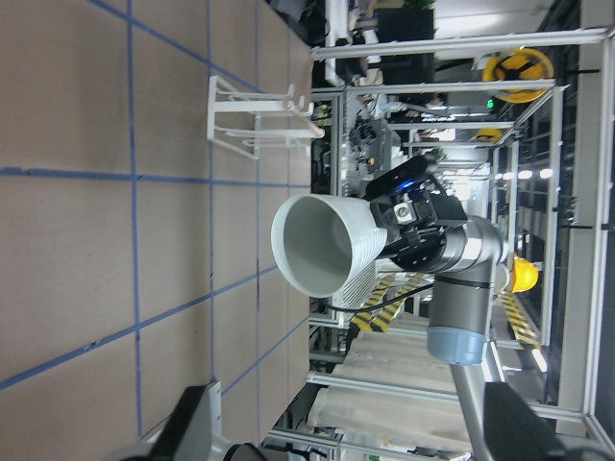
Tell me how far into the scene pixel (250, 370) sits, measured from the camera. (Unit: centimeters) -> approx. 118.3 cm
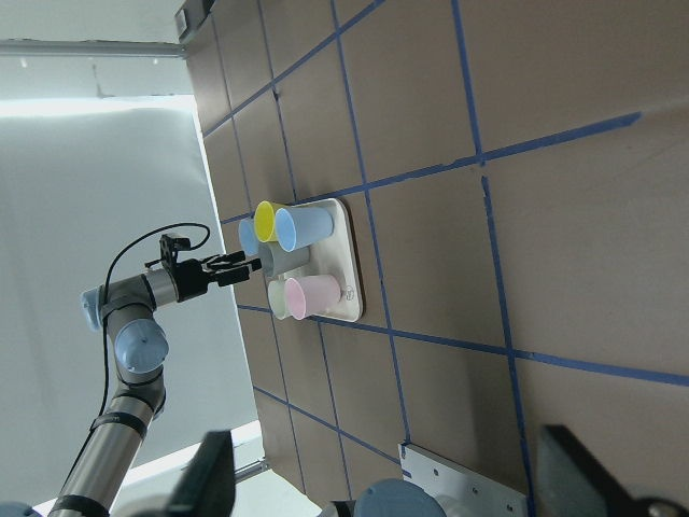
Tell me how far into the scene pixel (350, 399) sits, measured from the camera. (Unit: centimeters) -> approx. 97.7 cm
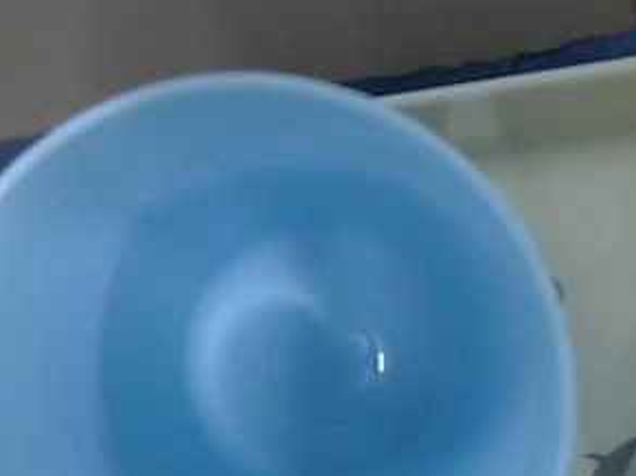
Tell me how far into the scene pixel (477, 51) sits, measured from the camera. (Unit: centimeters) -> approx. 20.3 cm
